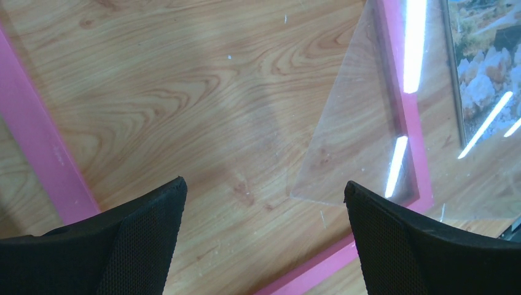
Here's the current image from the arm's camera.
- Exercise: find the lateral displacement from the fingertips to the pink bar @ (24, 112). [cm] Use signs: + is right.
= -14.4
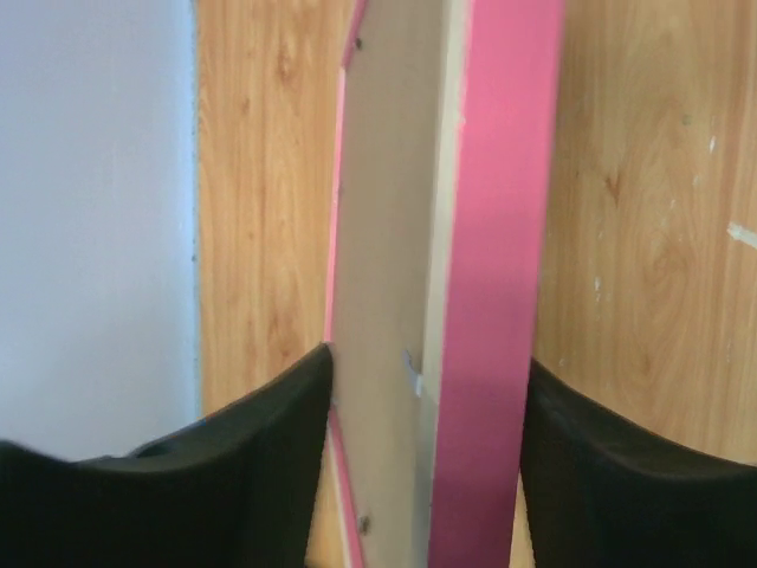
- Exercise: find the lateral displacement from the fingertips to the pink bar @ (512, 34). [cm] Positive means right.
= +1.6
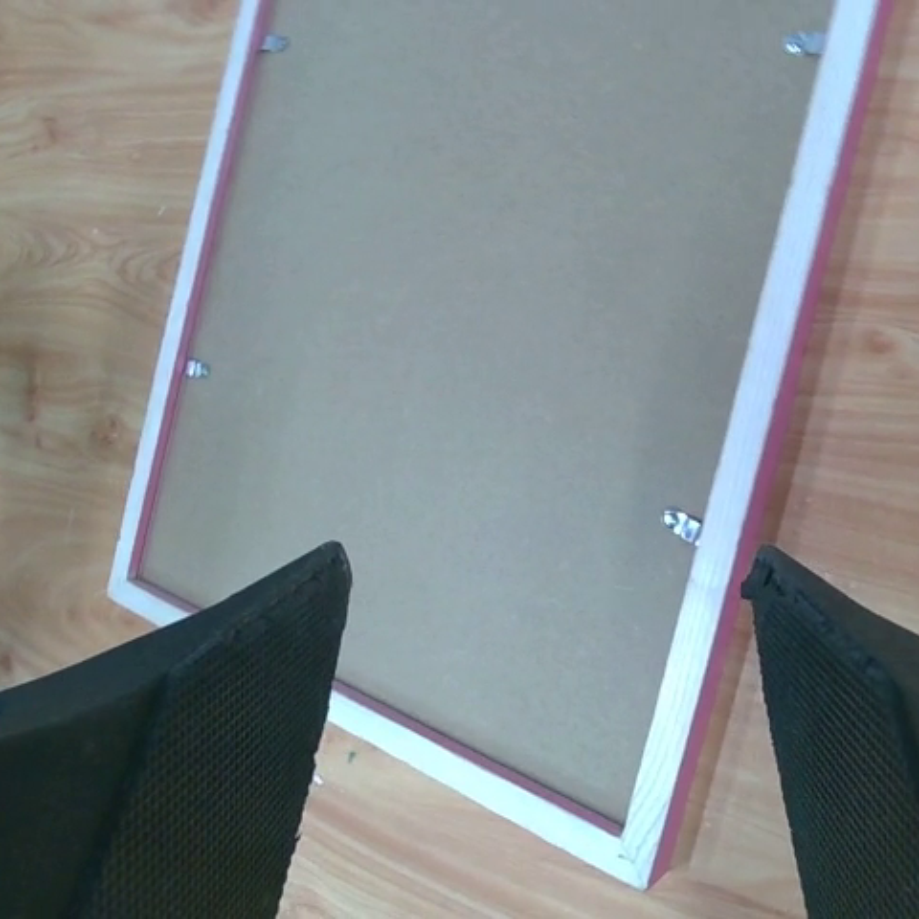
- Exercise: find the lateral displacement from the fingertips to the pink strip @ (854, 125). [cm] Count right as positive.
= +10.1
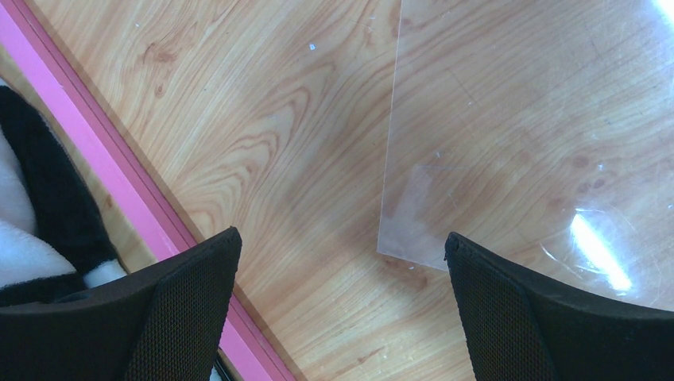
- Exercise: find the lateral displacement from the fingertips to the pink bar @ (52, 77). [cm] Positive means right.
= -17.4
